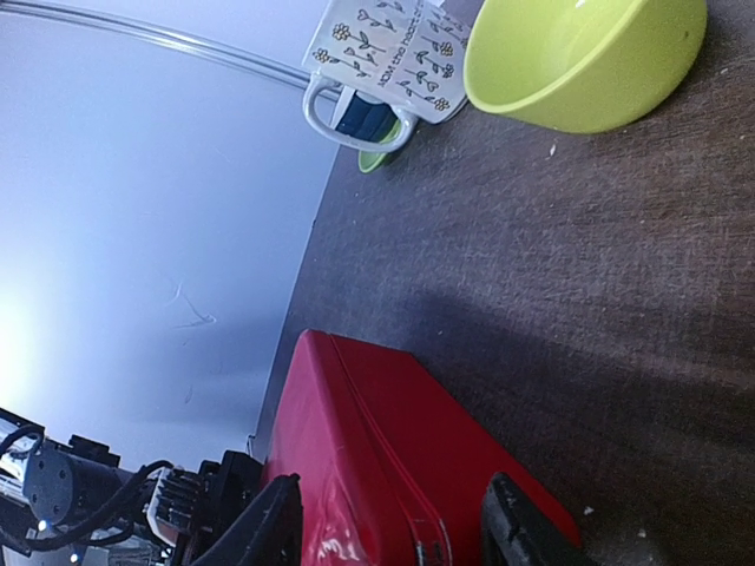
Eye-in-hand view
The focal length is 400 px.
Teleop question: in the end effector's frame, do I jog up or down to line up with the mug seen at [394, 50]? It's up.
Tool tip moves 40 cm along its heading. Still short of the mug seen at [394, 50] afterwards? no
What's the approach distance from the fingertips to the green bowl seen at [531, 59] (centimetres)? 12.4 cm ahead.
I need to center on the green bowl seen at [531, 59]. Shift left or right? It's right for the green bowl seen at [531, 59].
